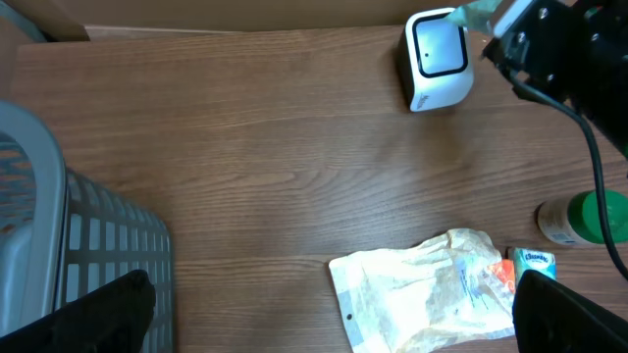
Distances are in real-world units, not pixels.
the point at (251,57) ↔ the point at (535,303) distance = 54 cm.
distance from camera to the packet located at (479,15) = 36 cm.
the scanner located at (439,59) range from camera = 45 cm.
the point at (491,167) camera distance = 48 cm.
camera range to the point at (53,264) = 19 cm.
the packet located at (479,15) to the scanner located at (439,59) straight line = 9 cm.
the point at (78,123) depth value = 51 cm.
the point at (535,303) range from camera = 8 cm.
